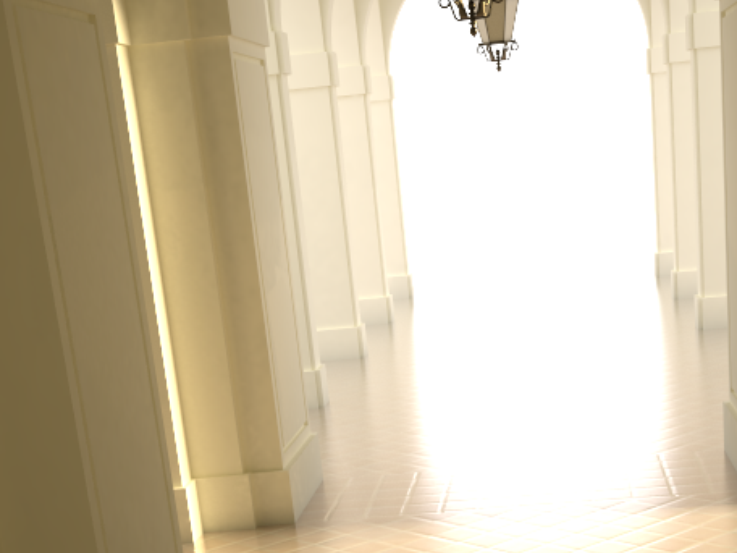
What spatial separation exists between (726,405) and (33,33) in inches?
281

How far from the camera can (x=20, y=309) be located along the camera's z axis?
6459 millimetres

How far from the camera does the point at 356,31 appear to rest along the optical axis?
2346cm

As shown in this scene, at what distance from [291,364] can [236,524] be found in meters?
1.52

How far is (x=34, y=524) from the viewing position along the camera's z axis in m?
6.55

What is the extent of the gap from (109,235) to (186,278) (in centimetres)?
352

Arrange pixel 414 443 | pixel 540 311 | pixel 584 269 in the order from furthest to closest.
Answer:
pixel 584 269 → pixel 540 311 → pixel 414 443

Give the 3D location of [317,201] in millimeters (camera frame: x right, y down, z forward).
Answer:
(-678, -968, 19934)

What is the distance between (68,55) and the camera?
280 inches

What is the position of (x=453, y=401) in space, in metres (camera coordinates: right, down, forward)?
(0.93, 1.36, 15.77)

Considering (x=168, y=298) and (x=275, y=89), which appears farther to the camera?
(x=275, y=89)

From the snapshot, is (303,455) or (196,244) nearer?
(196,244)

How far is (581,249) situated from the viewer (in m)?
35.1

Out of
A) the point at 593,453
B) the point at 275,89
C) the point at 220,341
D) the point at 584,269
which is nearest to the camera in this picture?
the point at 220,341

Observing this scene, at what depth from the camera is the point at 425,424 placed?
14593 millimetres

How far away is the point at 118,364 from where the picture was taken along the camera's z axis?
7228 millimetres

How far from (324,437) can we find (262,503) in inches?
136

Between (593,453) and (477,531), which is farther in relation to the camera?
(593,453)

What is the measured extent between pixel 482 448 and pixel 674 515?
3.23m

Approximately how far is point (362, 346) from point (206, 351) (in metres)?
9.23

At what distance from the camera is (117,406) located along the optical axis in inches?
280

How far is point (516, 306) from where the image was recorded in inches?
962

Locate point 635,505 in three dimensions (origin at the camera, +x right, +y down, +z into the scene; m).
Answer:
(2.01, 1.67, 10.48)
